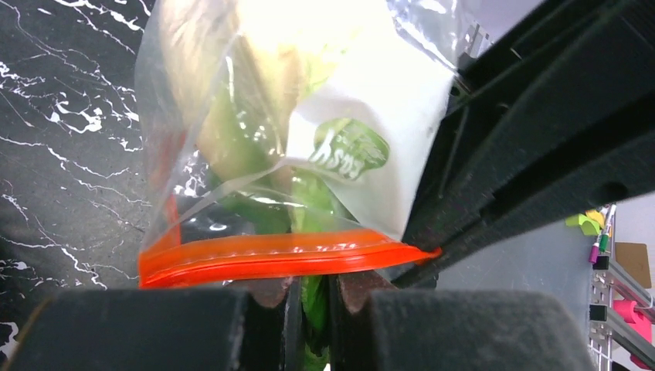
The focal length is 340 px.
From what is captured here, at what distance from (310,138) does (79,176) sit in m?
0.295

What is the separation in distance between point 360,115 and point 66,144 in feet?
1.029

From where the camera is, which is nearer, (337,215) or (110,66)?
(337,215)

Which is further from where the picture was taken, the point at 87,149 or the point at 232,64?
the point at 87,149

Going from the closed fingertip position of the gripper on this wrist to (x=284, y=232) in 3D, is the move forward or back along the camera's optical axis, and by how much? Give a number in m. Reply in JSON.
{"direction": "back", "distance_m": 0.051}

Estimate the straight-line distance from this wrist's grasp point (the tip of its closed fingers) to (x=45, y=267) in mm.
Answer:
261

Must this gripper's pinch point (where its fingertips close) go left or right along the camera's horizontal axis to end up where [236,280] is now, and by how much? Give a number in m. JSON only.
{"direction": "left", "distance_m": 0.021}

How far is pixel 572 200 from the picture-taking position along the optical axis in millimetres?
104

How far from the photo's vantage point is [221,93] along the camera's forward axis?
95 mm

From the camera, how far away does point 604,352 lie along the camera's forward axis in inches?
24.80

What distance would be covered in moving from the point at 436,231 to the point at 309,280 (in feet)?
0.174

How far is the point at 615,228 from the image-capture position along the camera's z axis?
30.25 inches

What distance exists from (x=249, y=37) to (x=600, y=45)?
0.090m

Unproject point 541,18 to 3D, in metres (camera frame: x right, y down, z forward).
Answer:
(0.079, -0.061, 0.119)

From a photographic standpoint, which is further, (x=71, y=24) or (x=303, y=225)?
(x=71, y=24)

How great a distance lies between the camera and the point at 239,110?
9.6 cm

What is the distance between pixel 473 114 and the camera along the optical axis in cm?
13.4

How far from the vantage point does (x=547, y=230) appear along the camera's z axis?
0.632m

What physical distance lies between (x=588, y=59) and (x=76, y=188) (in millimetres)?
358

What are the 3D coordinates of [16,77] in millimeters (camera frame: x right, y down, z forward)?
(-271, -99, 293)

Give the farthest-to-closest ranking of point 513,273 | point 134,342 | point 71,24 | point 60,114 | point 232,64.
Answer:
point 513,273, point 71,24, point 60,114, point 232,64, point 134,342

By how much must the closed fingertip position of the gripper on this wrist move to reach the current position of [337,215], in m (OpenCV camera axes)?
(0.007, -0.011, -0.047)

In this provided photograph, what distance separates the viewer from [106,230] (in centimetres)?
29.8

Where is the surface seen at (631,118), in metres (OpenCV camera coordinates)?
(0.088, -0.020, 0.094)

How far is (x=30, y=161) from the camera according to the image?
0.931ft

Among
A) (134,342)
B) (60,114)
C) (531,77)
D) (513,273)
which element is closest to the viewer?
(134,342)

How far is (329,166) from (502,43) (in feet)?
0.310
